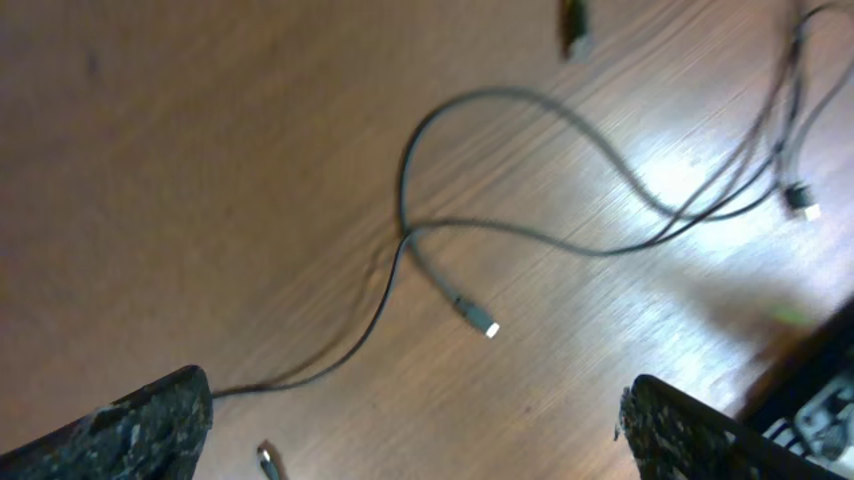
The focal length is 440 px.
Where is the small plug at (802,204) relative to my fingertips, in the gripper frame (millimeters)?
right by 321 / down by 62 / forward by 274
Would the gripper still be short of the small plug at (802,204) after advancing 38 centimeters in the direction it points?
No.
